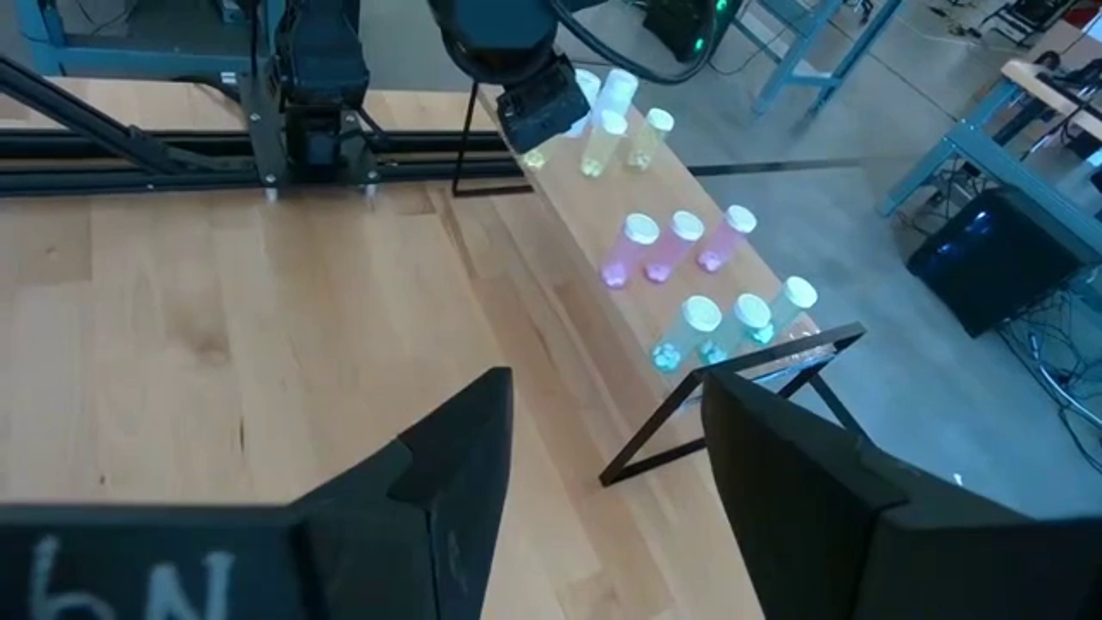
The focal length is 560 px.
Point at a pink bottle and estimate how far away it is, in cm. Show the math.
Position in the image: (741, 223)
Edges: (706, 270), (746, 210)
Span in the image = √((746 − 706)² + (270 − 210)²) = 72 px
True span ≈ 6.4 cm
Depth = focal length × true span ÷ span in the image = 560 × 6.4 ÷ 72 = 49.8 cm
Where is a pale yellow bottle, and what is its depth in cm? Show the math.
Position in the image: (610, 130)
Edges: (587, 174), (617, 114)
Span in the image = √((617 − 587)² + (174 − 114)²) = 67 px
True span ≈ 6.3 cm
Depth = focal length × true span ÷ span in the image = 560 × 6.3 ÷ 67 = 52.7 cm
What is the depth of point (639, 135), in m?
0.572
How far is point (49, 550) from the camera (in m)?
0.034
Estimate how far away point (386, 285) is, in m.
0.578
